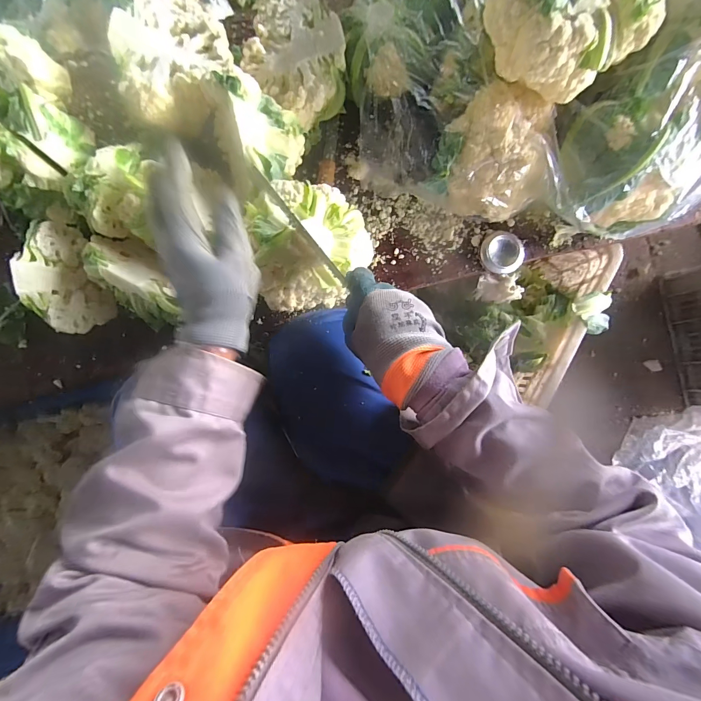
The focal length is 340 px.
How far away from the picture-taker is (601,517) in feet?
0.772

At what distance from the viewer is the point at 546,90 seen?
1.227 feet

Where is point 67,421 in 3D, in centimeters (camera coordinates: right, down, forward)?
(-49.7, 12.5, 59.1)

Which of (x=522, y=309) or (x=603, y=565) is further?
(x=522, y=309)

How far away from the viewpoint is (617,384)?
826 mm

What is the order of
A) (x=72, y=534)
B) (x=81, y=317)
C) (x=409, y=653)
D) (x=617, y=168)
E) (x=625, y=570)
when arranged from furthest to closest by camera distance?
(x=81, y=317), (x=617, y=168), (x=72, y=534), (x=625, y=570), (x=409, y=653)

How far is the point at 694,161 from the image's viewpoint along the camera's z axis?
15.49 inches

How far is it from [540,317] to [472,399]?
1.272 feet

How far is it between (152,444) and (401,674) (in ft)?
0.710

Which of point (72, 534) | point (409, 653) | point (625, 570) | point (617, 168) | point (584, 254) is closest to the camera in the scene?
point (409, 653)

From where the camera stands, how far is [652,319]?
34.22 inches

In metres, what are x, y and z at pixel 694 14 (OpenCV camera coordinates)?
(0.357, -0.348, 0.350)

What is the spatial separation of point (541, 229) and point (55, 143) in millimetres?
674

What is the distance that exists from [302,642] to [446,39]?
0.589 m

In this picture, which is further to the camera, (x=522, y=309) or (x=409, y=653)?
(x=522, y=309)

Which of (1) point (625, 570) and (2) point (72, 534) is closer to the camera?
(1) point (625, 570)

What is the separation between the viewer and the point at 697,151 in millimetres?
386

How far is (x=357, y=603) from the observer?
0.617 feet

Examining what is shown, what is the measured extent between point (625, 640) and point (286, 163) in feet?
1.701

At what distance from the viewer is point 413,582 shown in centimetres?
19.5

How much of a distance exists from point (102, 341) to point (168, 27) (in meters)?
0.429

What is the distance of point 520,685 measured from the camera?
0.143 m

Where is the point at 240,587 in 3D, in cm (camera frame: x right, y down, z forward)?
(-6.3, 13.5, 19.2)
